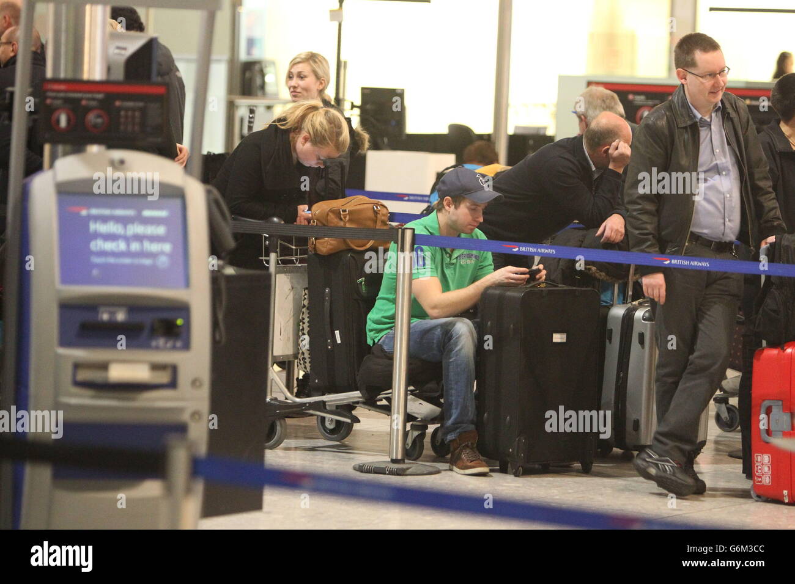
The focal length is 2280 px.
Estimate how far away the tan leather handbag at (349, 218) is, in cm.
1011.5
